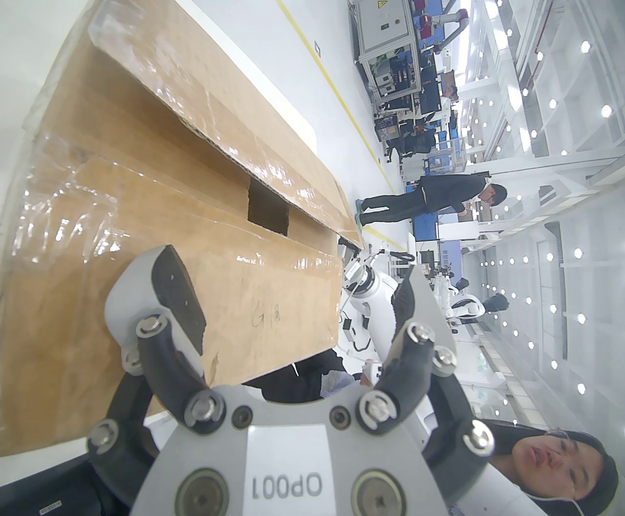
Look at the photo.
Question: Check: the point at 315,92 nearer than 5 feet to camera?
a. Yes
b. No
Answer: b. No

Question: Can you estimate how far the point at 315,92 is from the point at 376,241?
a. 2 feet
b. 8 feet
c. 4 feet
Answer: b. 8 feet

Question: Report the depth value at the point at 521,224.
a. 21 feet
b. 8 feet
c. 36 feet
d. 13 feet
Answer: a. 21 feet

